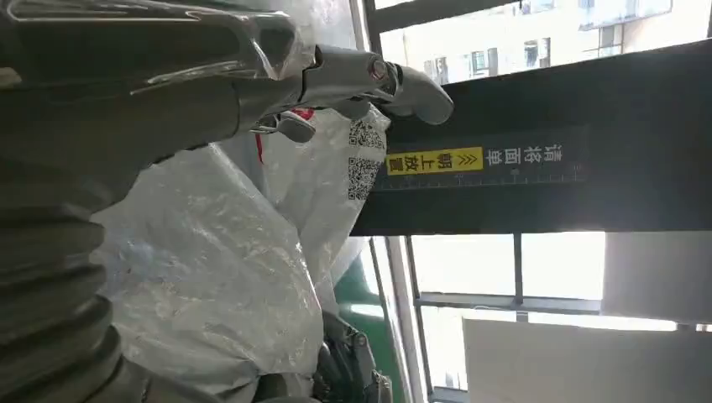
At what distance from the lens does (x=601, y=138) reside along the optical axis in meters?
0.30

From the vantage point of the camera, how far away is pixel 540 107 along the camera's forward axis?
12.06 inches

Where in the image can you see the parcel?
(211,260)
